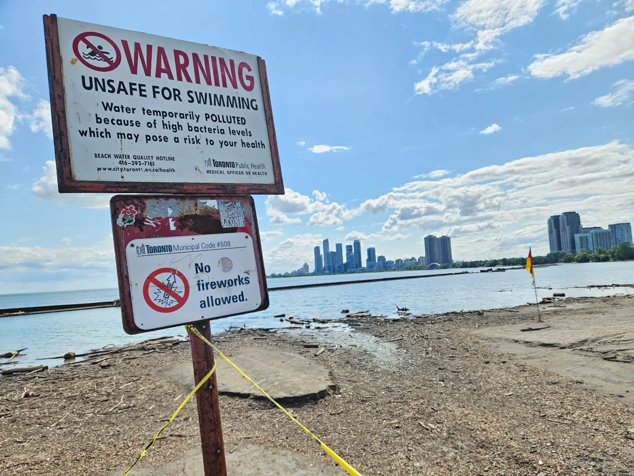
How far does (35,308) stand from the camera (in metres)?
68.4

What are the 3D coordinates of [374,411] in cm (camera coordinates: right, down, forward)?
(94, 283, 584)

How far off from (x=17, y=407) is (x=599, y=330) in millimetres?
16292

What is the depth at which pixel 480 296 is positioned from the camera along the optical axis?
1495 inches

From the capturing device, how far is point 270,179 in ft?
9.38

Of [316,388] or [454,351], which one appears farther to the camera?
[454,351]

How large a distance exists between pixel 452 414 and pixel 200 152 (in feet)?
17.1

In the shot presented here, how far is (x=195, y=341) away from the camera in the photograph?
2410mm

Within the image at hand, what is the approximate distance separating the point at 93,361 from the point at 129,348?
5.86ft

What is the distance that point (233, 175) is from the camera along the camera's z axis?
2.71m

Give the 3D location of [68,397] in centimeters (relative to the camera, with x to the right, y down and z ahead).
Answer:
(-545, 351, 787)

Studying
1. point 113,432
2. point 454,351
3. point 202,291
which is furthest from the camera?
point 454,351

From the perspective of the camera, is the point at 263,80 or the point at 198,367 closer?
the point at 198,367

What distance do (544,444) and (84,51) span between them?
603cm

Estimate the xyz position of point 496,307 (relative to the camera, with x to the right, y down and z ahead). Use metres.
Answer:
(13.01, 5.03, 26.00)

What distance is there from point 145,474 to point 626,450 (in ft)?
17.9

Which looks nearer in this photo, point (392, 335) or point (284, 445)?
point (284, 445)

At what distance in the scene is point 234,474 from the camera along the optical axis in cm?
392

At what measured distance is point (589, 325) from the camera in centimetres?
1345

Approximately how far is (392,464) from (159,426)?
12.4 feet

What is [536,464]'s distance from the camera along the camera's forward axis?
3.91m

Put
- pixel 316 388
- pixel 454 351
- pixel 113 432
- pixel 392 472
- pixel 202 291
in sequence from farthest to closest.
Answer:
pixel 454 351
pixel 316 388
pixel 113 432
pixel 392 472
pixel 202 291

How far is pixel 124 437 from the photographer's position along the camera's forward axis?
5422mm
